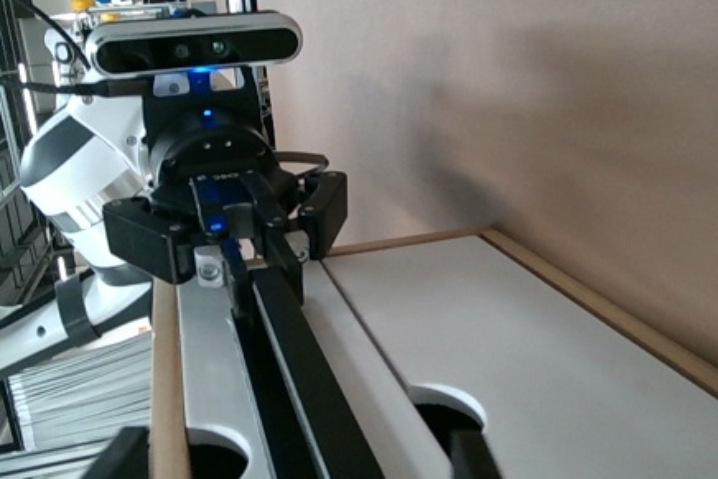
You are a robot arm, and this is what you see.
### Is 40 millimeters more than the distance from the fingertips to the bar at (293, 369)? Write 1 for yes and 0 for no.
1

